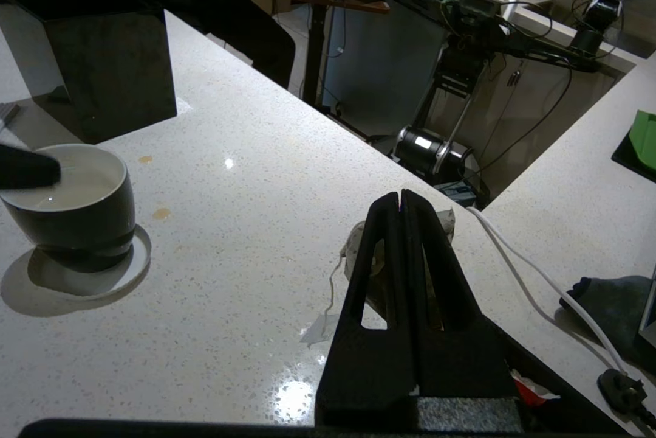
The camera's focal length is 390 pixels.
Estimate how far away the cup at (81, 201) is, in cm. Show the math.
Real size ~ 10.1 cm
Opposite edges: (41, 250), (119, 157)
Size in pixels = sqrt((119 - 41)**2 + (250 - 157)**2) = 121 px
Distance = focal length * real size / size in pixels = 390 * 10.1 / 121 = 32.6 cm
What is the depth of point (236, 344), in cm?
35.7
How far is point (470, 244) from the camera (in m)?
0.518
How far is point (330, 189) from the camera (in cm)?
53.6
